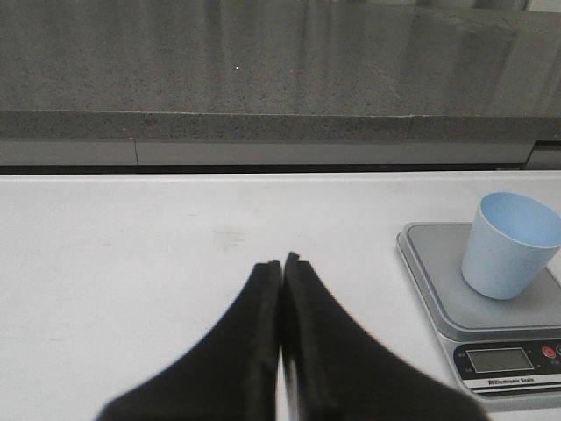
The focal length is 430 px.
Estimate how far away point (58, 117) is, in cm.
52.9
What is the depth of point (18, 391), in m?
0.347
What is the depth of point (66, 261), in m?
0.460
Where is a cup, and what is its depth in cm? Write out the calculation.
Pixel: (507, 263)
Opposite edges: (497, 298), (528, 197)
Span in the image = sqrt((528 - 497)^2 + (298 - 197)^2) = 106 px
Physical span: about 10.0 cm
Distance = focal length * physical span / span in the image = 430 * 10.0 / 106 = 40.6 cm
